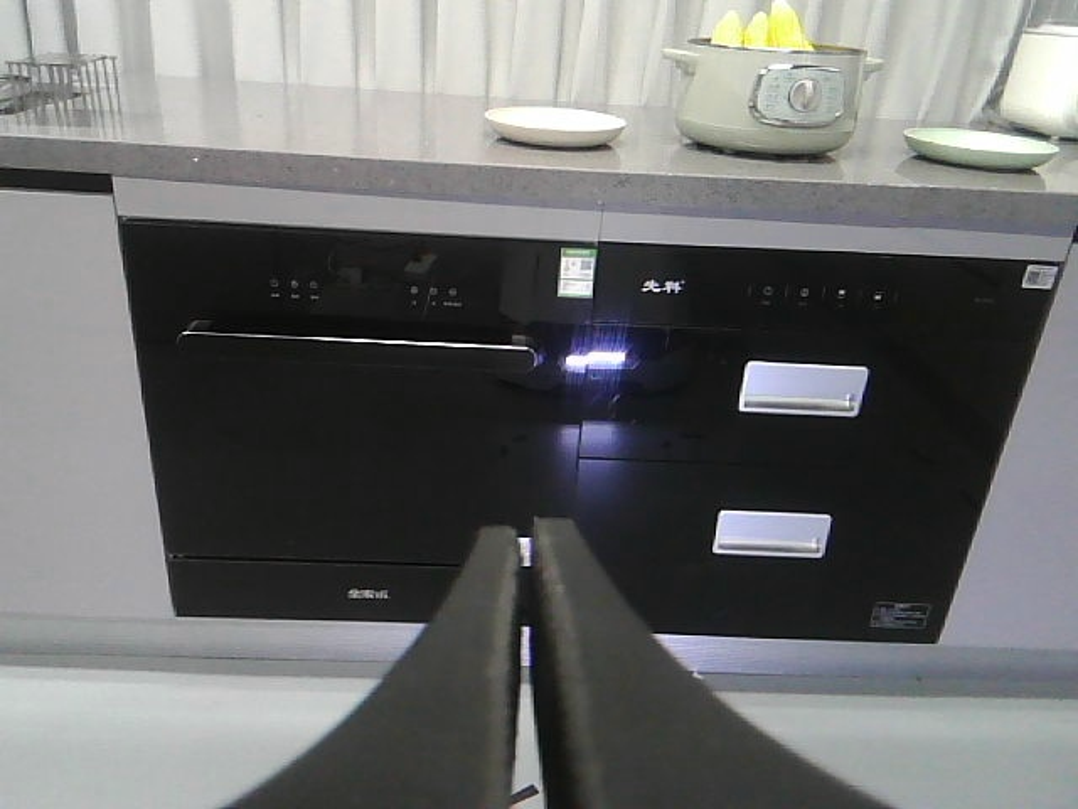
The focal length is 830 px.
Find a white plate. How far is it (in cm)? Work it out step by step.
Position in the image: (575, 133)
Endpoints: (492, 126), (625, 126)
Apparent span = 625 − 492 = 133 px
Physical span ≈ 18.4 cm
Distance = focal length × physical span ÷ apparent span = 830 × 18.4 ÷ 133 = 114.8 cm
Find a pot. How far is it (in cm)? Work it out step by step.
Position in the image: (750, 100)
Endpoints: (682, 93), (857, 103)
Apparent span = √((857 − 682)² + (103 − 93)²) = 175 px
Physical span ≈ 23.7 cm
Distance = focal length × physical span ÷ apparent span = 830 × 23.7 ÷ 175 = 112.4 cm
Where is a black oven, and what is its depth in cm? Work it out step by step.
Position in the image: (765, 430)
Endpoints: (146, 416), (996, 456)
Apparent span = √((996 − 146)² + (456 − 416)²) = 851 px
Physical span ≈ 116.7 cm
Distance = focal length × physical span ÷ apparent span = 830 × 116.7 ÷ 851 = 113.8 cm
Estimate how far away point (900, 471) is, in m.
1.199
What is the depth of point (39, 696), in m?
1.242
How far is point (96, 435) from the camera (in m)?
1.124
